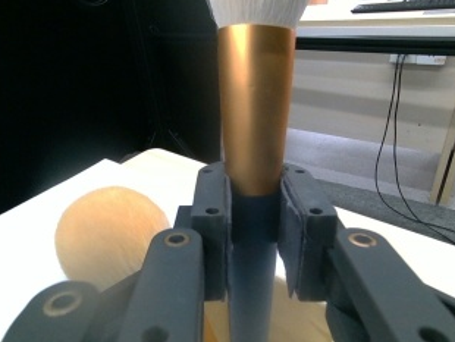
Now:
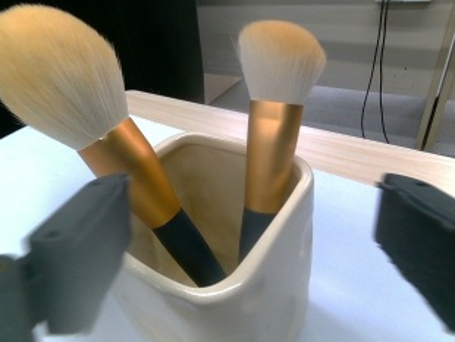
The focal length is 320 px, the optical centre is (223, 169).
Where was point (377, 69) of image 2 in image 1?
[392, 123]
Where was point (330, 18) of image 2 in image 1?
[346, 73]
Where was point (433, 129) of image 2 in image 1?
[448, 184]
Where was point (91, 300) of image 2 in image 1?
out of view
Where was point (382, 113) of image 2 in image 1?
[395, 165]
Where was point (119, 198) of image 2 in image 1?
on the gripper
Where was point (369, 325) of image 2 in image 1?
out of view
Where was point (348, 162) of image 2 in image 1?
hidden
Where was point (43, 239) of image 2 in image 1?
on the gripper
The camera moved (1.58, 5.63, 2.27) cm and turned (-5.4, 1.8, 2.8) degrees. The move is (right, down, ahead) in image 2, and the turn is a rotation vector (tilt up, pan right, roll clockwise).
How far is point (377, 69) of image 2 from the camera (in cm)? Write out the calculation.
Match in image 1: (392, 123)
Lens distortion: small
With the camera's turn undone = (392, 123) rotated by (5.4, -1.8, -2.8) degrees = (379, 85)
Disparity in y = 85 - 69 = 16 px
Pixels from centre = 85 - 169 = -84 px
Depth = (focal length * move down - pixels from centre * move ahead) / disparity = (320 * 5.63 - (-84) * 2.27) / 16 = (1801.6 - (-190.68)) / 16 = 1992.28 / 16 = 124.5 cm
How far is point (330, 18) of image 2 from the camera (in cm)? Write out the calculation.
Match in image 1: (346, 73)
Lens distortion: small
With the camera's turn undone = (346, 73) rotated by (5.4, -1.8, -2.8) degrees = (333, 35)
Disparity in y = 35 - 18 = 17 px
Pixels from centre = 35 - 169 = -134 px
Depth = (focal length * move down - pixels from centre * move ahead) / disparity = (320 * 5.63 - (-134) * 2.27) / 17 = (1801.6 - (-304.18)) / 17 = 2105.78 / 17 = 123.9 cm
